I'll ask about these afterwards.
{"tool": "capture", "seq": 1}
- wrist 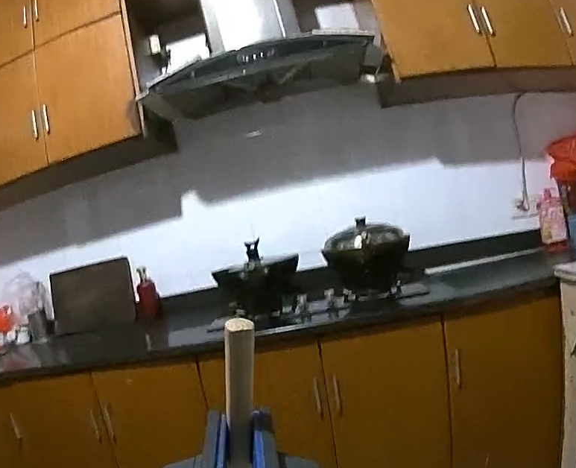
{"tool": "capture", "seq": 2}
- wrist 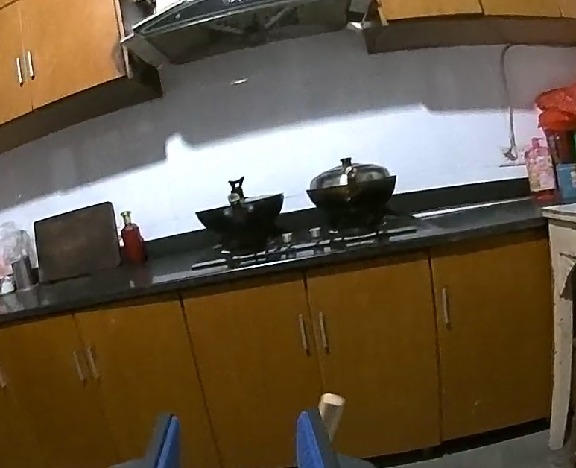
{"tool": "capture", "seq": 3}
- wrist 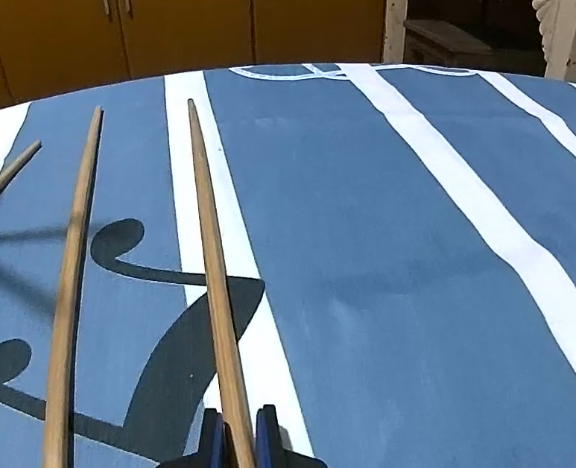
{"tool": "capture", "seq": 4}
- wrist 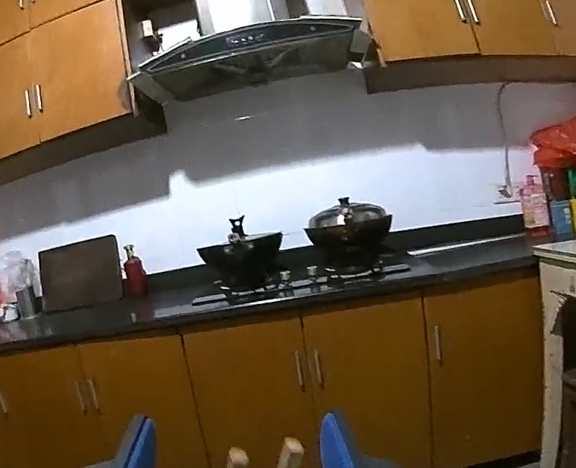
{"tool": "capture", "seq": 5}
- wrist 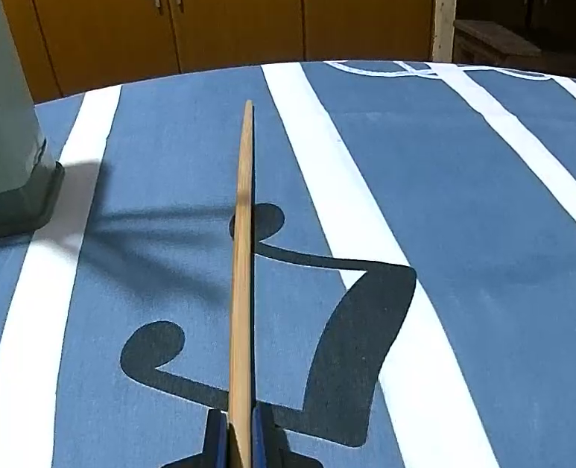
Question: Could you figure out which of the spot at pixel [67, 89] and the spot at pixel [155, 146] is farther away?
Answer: spot at pixel [67, 89]

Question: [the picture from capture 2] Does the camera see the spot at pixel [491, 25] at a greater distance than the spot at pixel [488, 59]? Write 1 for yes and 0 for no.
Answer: 0

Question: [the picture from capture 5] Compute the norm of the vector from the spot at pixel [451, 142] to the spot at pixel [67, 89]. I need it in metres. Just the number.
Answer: 1.35

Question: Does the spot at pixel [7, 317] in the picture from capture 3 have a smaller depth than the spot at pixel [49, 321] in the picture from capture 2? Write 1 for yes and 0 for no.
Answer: 1

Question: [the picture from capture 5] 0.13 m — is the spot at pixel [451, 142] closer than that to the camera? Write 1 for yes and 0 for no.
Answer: 0

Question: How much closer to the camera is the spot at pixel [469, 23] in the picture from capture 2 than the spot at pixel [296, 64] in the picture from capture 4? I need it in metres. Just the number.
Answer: 0.27

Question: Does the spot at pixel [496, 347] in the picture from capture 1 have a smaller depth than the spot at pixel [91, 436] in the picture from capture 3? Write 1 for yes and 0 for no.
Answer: 0

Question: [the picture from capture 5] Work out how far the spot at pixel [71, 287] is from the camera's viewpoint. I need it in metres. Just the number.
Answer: 0.17

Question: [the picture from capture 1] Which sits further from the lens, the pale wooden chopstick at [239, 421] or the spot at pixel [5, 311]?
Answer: spot at pixel [5, 311]

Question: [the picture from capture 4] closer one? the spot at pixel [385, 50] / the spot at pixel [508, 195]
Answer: spot at pixel [385, 50]

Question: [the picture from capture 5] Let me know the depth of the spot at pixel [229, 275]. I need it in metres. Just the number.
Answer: 0.17

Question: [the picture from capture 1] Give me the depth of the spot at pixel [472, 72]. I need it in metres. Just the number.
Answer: 1.55

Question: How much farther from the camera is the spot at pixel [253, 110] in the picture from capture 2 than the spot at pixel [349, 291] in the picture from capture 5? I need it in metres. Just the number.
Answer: 1.73

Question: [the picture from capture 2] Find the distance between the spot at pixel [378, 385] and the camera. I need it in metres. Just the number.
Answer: 1.39

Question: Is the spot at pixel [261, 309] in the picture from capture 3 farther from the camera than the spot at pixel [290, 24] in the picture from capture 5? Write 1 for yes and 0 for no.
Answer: 0

